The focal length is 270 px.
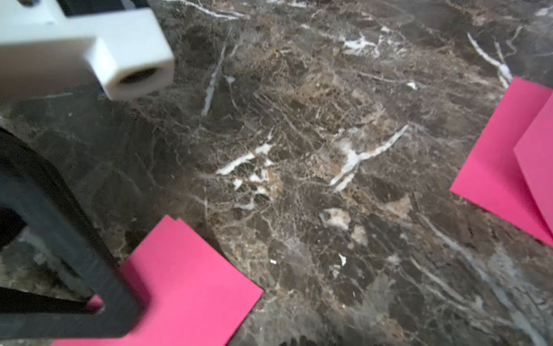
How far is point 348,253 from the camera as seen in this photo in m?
0.134

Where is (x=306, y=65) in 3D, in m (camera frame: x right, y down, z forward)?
(0.026, -0.083, 0.230)

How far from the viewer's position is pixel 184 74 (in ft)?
0.786

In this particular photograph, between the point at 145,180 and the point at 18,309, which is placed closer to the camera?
the point at 18,309

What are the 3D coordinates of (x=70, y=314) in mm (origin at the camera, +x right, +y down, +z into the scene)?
(-79, 51, 104)

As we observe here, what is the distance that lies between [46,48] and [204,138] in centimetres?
10.1

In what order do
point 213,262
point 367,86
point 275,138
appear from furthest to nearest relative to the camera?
point 367,86
point 275,138
point 213,262

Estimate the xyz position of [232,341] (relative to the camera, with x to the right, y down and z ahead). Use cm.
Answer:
(-2.0, 7.2, 11.7)

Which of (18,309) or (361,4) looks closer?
(18,309)

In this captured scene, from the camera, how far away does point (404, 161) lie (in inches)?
6.41

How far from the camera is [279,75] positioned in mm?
225

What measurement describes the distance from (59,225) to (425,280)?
15.5 centimetres

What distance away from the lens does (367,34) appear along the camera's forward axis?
0.246 m

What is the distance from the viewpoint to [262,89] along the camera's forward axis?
218 millimetres

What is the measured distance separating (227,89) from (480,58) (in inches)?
7.98

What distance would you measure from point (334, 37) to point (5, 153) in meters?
0.236

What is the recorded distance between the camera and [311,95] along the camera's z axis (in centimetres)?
20.7

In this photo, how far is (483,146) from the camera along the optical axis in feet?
0.531

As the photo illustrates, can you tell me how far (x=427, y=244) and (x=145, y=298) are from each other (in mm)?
143

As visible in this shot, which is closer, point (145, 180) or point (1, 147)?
point (1, 147)

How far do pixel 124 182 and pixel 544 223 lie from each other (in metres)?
0.243

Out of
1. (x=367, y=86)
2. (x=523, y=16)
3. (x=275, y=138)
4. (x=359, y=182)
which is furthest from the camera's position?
(x=523, y=16)

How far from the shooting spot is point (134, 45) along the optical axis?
0.108 m
